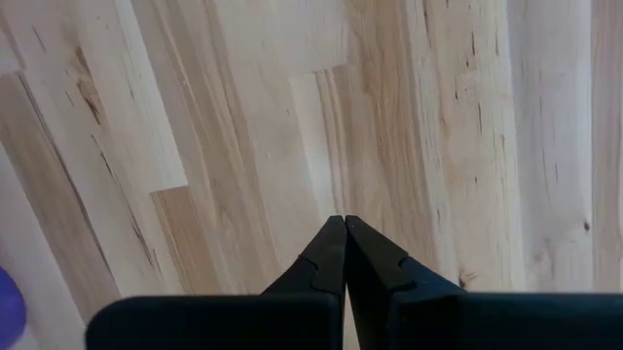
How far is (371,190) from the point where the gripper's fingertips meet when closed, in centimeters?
11.1

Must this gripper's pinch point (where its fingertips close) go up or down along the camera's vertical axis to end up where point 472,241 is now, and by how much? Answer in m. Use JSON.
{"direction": "down", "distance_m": 0.028}

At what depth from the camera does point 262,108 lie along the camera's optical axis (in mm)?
209

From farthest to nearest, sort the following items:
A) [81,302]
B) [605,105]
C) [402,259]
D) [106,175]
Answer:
[81,302] > [106,175] > [605,105] > [402,259]

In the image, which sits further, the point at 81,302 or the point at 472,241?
the point at 81,302

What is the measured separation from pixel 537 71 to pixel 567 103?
0.091 feet

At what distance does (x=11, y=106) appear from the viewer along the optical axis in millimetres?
224

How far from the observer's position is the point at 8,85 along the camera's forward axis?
22.0 centimetres

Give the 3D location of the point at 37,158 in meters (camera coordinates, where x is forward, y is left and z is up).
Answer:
(0.233, 0.209, 0.012)

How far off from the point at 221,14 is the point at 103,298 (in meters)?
0.245

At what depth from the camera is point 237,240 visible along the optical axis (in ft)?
0.774

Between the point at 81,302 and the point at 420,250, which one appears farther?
the point at 81,302

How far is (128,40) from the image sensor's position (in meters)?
0.205

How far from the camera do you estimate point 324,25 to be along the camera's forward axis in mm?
193

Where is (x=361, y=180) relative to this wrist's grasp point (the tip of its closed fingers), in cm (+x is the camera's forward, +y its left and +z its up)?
(10.7, -2.0, 1.5)

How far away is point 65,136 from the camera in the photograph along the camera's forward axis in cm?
22.7

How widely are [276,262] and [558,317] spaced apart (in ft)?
0.709

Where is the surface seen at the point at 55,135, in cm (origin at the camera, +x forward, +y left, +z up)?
(22.7, 19.0, 2.9)

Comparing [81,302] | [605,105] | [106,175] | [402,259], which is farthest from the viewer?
[81,302]

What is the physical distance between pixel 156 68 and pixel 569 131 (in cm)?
26.9

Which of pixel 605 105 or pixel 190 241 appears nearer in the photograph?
pixel 605 105

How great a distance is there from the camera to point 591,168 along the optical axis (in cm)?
20.0

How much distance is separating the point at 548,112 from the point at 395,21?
110 mm

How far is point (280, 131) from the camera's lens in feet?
0.696

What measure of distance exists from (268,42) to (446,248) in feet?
0.605

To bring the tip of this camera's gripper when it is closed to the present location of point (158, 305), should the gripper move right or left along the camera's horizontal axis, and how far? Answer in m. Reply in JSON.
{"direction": "left", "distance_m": 0.028}

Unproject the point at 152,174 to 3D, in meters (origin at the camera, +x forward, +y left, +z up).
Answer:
(0.228, 0.120, 0.001)
